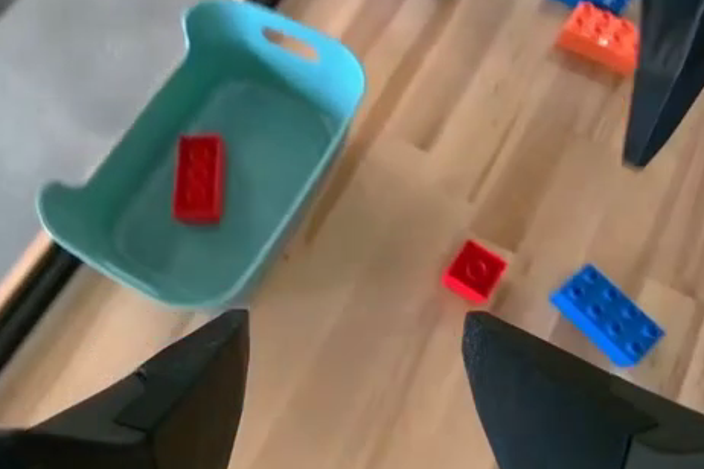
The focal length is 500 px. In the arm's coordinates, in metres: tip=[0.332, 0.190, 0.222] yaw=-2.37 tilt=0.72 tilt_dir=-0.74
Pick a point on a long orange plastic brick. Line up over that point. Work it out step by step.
Long orange plastic brick: at (599, 34)
Going straight down, the gripper lands at: (355, 404)
Offset right in the picture ≈ 0.201 m
Offset up in the picture ≈ 0.277 m
Picture right, in the arm's axes = (cos(yaw), sin(yaw)) = (cos(-2.37), sin(-2.37)) = (-0.717, -0.697)
Picture up, in the arm's axes = (-sin(yaw), cos(yaw)) = (0.697, -0.717)
Move = offset right × picture right + offset up × picture up = 0.201 × (-0.717, -0.697) + 0.277 × (0.697, -0.717) = (0.049, -0.339) m
New position = tip + move = (0.332, 0.190) + (0.049, -0.339) = (0.381, -0.149) m
Distance to move = √(0.049² + (-0.339)²) = 0.343 m
Lined up already (within 0.02 m)? 0.343 ≥ 0.02, so no
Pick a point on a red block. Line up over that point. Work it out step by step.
Red block: at (200, 169)
Going straight down, the gripper lands at: (355, 404)
Offset right in the picture ≈ -0.110 m
Offset up in the picture ≈ 0.166 m
Picture right, in the arm's axes = (cos(yaw), sin(yaw)) = (cos(-2.37), sin(-2.37)) = (-0.717, -0.697)
Picture up, in the arm's axes = (-sin(yaw), cos(yaw)) = (0.697, -0.717)
Move = offset right × picture right + offset up × picture up = -0.110 × (-0.717, -0.697) + 0.166 × (0.697, -0.717) = (0.195, -0.042) m
New position = tip + move = (0.332, 0.190) + (0.195, -0.042) = (0.527, 0.148) m
Distance to move = √(0.195² + (-0.042)²) = 0.199 m
Lined up already (within 0.02 m)? 0.199 ≥ 0.02, so no
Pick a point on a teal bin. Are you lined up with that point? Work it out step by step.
Teal bin: at (272, 98)
Going straight down, the gripper lands at: (355, 404)
Offset right in the picture ≈ -0.061 m
Offset up in the picture ≈ 0.236 m
Picture right, in the arm's axes = (cos(yaw), sin(yaw)) = (cos(-2.37), sin(-2.37)) = (-0.717, -0.697)
Picture up, in the arm's axes = (-sin(yaw), cos(yaw)) = (0.697, -0.717)
Move = offset right × picture right + offset up × picture up = -0.061 × (-0.717, -0.697) + 0.236 × (0.697, -0.717) = (0.208, -0.127) m
New position = tip + move = (0.332, 0.190) + (0.208, -0.127) = (0.540, 0.063) m
Distance to move = √(0.208² + (-0.127)²) = 0.244 m
Lined up (within 0.02 m)? 0.244 ≥ 0.02, so no
